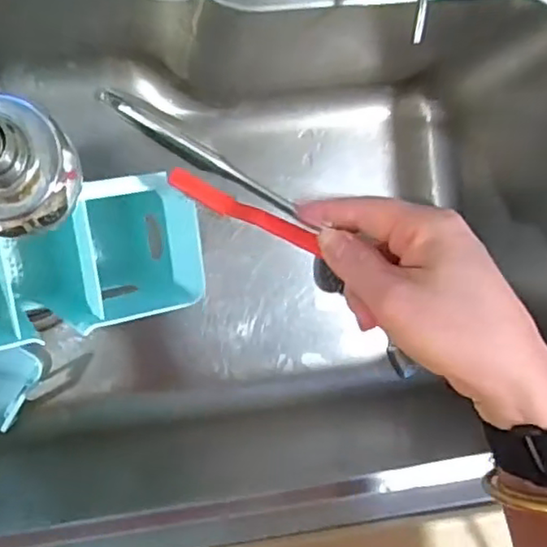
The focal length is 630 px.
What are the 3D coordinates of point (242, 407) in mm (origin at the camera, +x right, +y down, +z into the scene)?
(-33, 137, 643)

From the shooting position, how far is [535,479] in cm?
28.0

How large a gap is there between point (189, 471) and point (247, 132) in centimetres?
35.0

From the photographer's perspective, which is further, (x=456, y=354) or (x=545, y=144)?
(x=545, y=144)

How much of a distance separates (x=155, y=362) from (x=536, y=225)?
1.206ft

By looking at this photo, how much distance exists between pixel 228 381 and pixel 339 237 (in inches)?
13.57

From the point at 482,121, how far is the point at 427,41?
4.78 inches

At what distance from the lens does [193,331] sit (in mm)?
626

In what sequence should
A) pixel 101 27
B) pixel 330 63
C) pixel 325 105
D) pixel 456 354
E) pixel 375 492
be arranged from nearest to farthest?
pixel 456 354
pixel 375 492
pixel 101 27
pixel 330 63
pixel 325 105

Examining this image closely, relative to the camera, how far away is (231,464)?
647mm

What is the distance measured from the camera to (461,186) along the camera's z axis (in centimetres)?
65.7

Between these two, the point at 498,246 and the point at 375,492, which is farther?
the point at 498,246

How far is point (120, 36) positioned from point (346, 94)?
0.768 ft

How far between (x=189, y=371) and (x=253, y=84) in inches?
11.10

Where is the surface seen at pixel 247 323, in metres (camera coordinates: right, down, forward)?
(-0.027, 0.050, 0.633)

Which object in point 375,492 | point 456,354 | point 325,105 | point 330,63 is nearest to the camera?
point 456,354

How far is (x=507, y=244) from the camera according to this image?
59.4cm

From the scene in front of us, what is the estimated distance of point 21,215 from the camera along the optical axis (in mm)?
209

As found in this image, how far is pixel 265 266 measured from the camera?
62.9 cm

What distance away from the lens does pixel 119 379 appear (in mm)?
615

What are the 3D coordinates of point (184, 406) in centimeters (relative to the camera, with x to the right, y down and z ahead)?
(-9.1, 13.5, 63.2)

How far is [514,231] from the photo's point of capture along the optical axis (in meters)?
0.58

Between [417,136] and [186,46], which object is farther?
[417,136]
